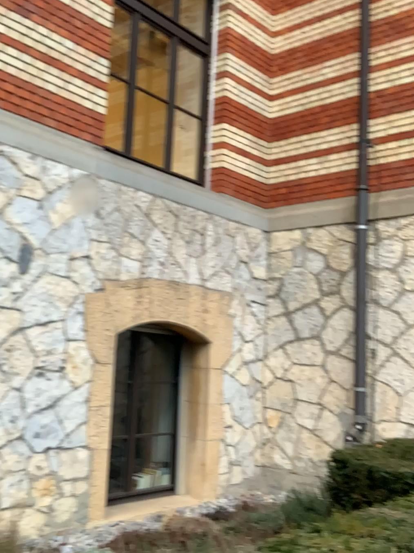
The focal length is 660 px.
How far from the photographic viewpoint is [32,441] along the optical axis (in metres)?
4.84

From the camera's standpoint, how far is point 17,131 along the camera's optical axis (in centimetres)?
488

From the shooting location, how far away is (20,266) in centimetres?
482

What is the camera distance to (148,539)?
3.97 metres

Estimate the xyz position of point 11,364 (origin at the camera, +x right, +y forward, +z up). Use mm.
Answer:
(-1429, 4732, -641)

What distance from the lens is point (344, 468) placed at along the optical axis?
407 cm

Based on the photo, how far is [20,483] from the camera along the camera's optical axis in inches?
187

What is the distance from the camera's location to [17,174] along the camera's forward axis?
4859mm

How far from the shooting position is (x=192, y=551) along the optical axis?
3.37m

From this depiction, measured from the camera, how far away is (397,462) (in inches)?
157
